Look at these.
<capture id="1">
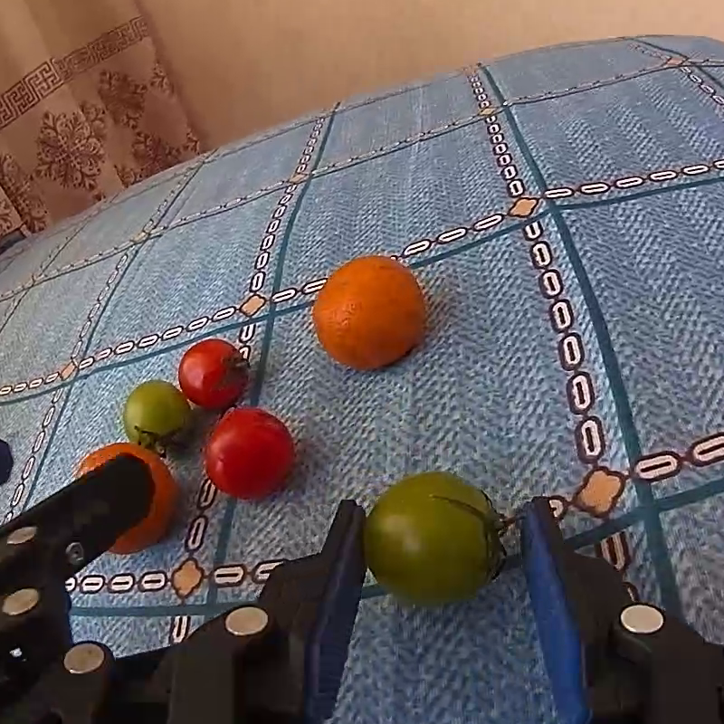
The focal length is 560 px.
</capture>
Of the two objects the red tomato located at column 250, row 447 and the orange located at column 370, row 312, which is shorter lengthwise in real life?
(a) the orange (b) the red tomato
(b)
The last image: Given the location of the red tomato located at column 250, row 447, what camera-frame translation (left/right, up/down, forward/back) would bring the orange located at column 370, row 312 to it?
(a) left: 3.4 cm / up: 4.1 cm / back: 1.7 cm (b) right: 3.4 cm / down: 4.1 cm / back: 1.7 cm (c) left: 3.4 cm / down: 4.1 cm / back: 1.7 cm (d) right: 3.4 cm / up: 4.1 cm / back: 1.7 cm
(c)
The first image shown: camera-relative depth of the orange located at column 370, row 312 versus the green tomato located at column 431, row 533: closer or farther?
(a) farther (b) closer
(a)
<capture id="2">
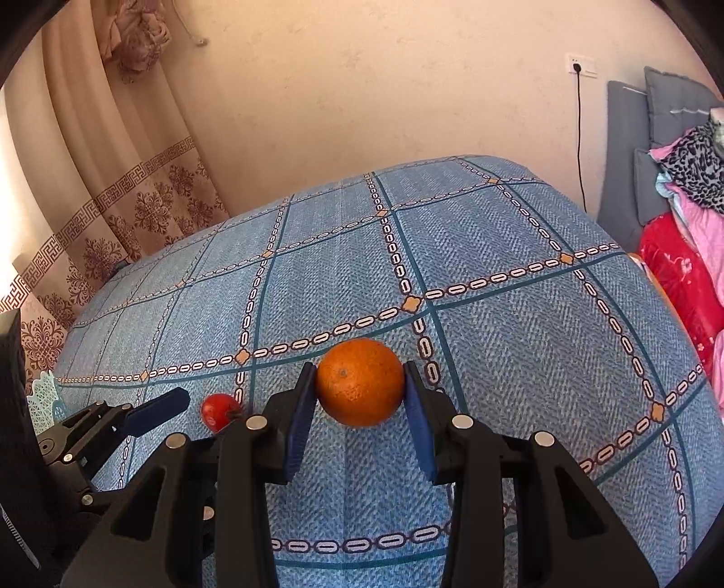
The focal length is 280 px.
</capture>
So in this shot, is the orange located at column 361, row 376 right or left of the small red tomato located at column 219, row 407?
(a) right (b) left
(a)
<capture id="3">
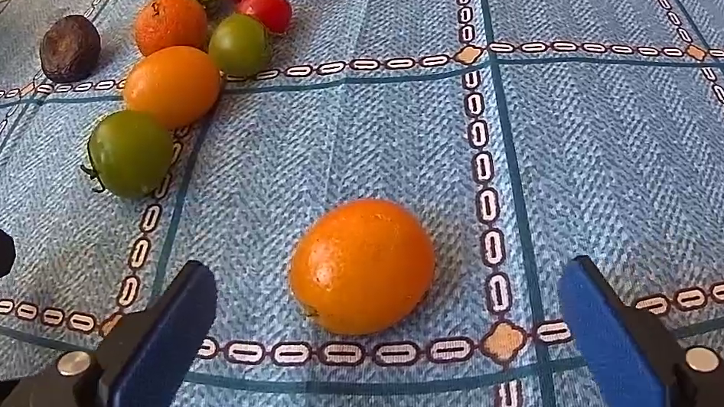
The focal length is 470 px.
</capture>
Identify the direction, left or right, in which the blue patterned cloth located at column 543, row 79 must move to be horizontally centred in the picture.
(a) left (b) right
(a)
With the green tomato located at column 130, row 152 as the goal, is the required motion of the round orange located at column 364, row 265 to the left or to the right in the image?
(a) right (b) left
(b)
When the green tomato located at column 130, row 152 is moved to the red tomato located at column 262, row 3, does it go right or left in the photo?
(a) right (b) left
(a)
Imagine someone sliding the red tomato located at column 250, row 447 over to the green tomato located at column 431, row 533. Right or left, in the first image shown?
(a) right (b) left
(a)
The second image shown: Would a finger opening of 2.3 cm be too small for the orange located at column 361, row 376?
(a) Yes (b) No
(a)
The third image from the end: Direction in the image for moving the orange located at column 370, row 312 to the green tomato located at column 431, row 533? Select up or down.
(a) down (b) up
(a)
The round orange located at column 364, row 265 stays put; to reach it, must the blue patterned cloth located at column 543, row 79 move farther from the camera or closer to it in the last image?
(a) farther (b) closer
(b)
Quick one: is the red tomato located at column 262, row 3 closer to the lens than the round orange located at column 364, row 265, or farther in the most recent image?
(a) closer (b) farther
(b)
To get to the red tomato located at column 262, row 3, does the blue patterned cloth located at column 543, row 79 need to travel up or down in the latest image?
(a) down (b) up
(b)
